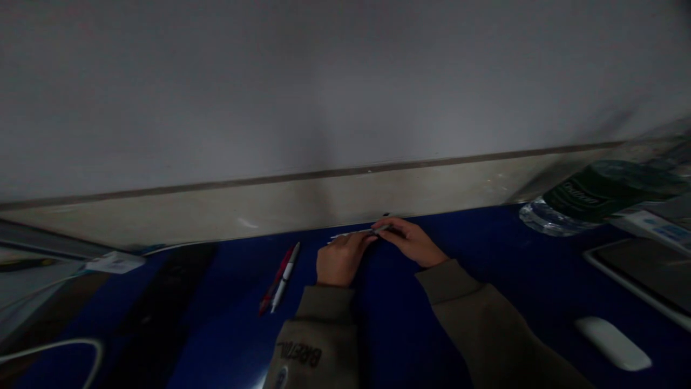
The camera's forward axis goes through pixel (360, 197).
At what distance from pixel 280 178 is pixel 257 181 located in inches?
1.40

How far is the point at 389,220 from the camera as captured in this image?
0.332m

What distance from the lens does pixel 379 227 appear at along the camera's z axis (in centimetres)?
34.0

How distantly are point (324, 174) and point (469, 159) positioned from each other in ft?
0.785

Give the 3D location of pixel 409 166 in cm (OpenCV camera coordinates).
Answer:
(7.8, -6.5, 27.9)

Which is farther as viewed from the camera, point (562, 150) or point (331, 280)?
point (562, 150)

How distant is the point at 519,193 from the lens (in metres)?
0.406

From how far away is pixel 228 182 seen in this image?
10.25 inches

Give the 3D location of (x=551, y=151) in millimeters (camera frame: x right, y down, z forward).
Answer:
(331, -105, 304)

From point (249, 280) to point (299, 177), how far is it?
0.301 metres

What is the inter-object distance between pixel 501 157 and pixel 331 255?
35.5 cm

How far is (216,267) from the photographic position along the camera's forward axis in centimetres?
35.3

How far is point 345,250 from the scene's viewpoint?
271 millimetres

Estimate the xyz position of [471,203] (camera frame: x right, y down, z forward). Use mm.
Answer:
(258, 20, 408)

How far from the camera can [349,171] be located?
10.69 inches

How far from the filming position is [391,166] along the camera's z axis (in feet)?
0.902

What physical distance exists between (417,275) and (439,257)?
53mm

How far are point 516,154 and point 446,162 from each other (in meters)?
0.127

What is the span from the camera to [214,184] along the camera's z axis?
0.260 metres
